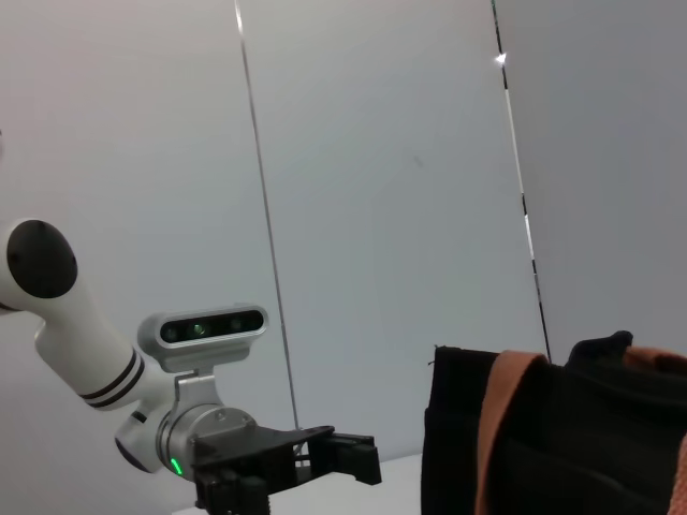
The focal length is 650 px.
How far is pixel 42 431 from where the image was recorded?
0.78 m

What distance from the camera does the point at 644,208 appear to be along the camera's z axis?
2.546 feet

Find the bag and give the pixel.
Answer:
(558, 440)

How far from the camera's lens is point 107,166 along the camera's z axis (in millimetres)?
820

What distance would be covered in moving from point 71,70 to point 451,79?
520 millimetres

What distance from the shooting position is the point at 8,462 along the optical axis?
765 mm

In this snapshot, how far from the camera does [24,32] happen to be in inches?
31.31

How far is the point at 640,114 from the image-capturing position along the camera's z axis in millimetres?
764

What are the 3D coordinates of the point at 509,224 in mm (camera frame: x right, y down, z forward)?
(239, -52, 982)

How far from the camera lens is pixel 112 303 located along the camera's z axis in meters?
0.81

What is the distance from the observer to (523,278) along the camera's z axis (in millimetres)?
985

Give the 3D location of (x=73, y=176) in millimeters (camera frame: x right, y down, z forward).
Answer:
(-342, -102, 808)

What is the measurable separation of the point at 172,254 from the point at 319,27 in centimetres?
37.7

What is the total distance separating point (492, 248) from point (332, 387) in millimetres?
317

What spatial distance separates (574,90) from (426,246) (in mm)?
286
